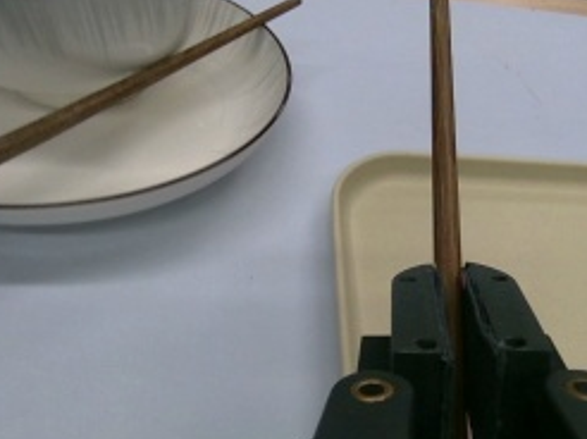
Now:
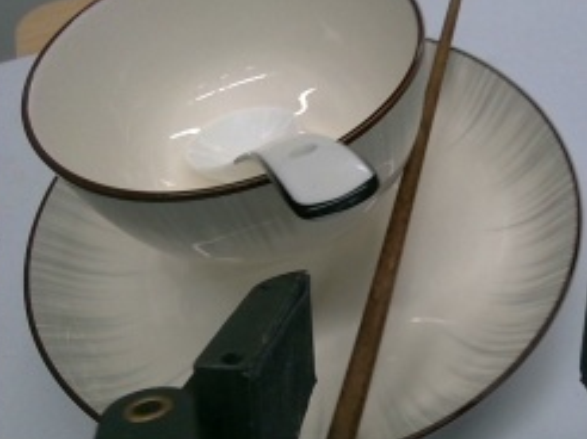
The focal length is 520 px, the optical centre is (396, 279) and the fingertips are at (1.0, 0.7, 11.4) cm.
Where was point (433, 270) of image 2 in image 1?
[145, 158]
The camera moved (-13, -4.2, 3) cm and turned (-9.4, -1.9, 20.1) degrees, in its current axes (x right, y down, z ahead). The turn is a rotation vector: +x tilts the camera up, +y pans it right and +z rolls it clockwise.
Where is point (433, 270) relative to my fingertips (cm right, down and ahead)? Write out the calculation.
In image 1: (145, 158)
Lens distortion: small
Corrected for the turn = (145, 158) rotated by (9.4, 1.9, -20.1) degrees = (115, 164)
Shift in x = 115 - 433 = -318 px
Pixels from centre = 115 - 396 = -281 px
Depth = (focal length * move right - pixels from centre * move ahead) / shift = (520 * (-13) - (-281) * 3) / (-318) = (-6760 - (-843)) / (-318) = -5917 / (-318) = 18.6 cm
Right of the camera = (x - centre x) * depth / focal length = (433 - 396) * 18.6 / 520 = 1.3 cm
Down from the camera = (y - centre y) * depth / focal length = (270 - 279) * 18.6 / 520 = -0.3 cm
From the fingertips = (right, down, depth) - fingertips = (1.3, -0.3, 18.6) - (1.0, 0.7, 11.4) = (0.3, -1.0, 7.2) cm
Between the fingers? no
